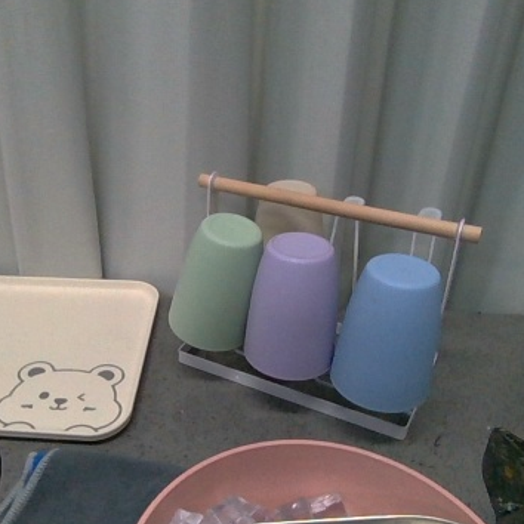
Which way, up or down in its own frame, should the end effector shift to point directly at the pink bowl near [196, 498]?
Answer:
down
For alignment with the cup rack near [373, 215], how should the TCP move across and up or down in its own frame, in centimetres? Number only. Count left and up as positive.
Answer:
(-15.3, -11.0)
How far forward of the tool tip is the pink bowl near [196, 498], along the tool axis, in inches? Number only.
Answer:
6.5
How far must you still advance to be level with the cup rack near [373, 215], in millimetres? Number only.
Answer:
396
